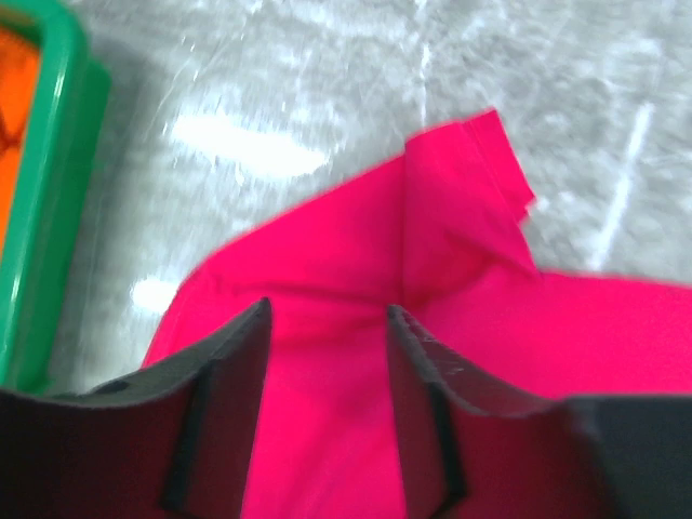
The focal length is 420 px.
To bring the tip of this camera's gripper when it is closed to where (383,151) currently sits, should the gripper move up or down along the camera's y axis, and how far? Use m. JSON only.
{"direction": "up", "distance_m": 0.079}

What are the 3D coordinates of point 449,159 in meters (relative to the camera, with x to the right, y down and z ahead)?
(0.055, -0.054, 0.221)

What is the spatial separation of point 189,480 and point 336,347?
178 mm

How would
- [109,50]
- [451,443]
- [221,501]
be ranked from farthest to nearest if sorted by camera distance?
1. [109,50]
2. [221,501]
3. [451,443]

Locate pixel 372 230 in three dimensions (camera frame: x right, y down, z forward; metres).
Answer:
(0.016, -0.018, 0.239)

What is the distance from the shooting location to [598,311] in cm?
25.4

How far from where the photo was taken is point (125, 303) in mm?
240

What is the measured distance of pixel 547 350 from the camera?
0.840 ft

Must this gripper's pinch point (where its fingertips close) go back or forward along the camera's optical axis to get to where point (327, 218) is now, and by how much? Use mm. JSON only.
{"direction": "forward", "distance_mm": 88}

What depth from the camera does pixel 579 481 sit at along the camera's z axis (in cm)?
3.4

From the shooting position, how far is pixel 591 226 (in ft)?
0.815

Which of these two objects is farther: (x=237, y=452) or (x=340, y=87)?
(x=340, y=87)

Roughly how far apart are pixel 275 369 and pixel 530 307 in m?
0.156

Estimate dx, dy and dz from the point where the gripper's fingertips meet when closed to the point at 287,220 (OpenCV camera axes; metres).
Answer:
(-0.026, -0.041, 0.087)

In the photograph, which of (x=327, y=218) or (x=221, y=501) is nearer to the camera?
(x=221, y=501)

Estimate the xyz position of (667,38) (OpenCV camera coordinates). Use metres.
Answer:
(0.179, -0.124, 0.232)

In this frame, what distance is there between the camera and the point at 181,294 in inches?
9.45

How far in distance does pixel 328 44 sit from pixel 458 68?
0.235 ft

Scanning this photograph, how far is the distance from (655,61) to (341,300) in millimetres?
221

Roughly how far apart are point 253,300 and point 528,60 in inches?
7.99

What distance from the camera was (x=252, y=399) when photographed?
121mm

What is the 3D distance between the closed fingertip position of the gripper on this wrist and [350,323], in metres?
0.101

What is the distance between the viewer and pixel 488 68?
0.752ft

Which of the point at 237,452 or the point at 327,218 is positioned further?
the point at 327,218

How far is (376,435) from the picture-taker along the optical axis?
26.2 centimetres

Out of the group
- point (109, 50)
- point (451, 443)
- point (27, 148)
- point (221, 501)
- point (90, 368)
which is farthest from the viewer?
point (90, 368)

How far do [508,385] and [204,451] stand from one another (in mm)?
60
